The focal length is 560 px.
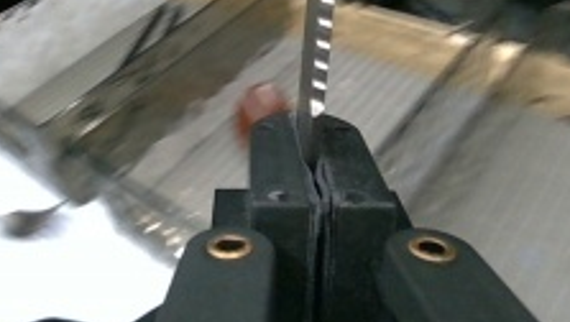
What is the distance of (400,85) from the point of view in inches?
16.83

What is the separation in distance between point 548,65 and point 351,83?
0.445 ft

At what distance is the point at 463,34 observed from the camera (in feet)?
1.345

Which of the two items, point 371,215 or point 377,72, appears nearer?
point 371,215

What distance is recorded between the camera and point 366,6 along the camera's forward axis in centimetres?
45.2

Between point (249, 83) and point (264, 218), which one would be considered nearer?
point (264, 218)

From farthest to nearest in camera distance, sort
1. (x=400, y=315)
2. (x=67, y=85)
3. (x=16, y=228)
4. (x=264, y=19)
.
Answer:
1. (x=67, y=85)
2. (x=264, y=19)
3. (x=16, y=228)
4. (x=400, y=315)

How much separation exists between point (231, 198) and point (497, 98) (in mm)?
270

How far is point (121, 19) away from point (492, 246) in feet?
1.267

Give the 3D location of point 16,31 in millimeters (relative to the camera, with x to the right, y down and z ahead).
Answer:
(-224, -108, 441)

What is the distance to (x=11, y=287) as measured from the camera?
1.097 feet

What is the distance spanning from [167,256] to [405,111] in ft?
0.648

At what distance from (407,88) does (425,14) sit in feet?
0.193

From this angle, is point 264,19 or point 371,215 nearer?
point 371,215

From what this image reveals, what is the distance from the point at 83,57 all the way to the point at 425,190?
1.187 ft

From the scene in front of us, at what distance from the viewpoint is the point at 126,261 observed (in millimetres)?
339

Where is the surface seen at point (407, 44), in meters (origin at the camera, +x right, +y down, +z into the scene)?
(0.095, -0.092, 0.438)

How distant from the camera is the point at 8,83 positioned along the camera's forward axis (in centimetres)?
45.2

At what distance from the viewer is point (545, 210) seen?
0.336m

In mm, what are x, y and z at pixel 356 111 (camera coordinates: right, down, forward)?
(52, -37, 412)

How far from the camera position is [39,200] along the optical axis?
1.254 feet

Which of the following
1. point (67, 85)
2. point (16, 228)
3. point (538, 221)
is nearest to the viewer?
point (538, 221)

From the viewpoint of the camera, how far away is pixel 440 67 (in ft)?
1.402
